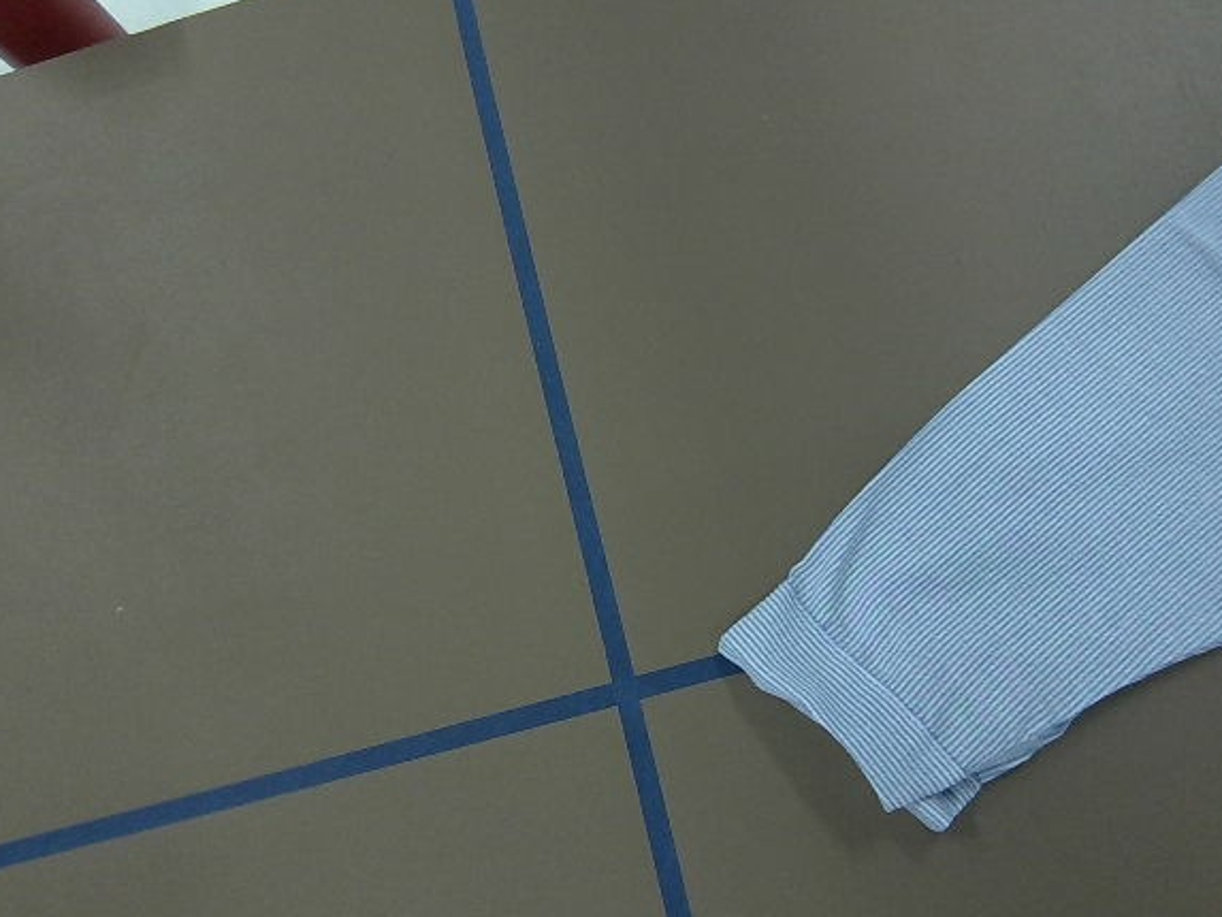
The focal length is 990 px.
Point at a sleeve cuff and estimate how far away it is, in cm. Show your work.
Pixel: (781, 647)
Endpoints: (751, 612), (949, 824)
Apparent size = sqrt((949 - 751)^2 + (824 - 612)^2) = 290 px
Real size: about 11.3 cm
Distance from the camera = focal length * real size / apparent size = 990 * 11.3 / 290 = 38.6 cm
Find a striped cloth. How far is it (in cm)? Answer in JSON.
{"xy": [1131, 497], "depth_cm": 42.2}
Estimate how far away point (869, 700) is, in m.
0.400
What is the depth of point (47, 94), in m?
0.526
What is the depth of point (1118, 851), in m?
0.392
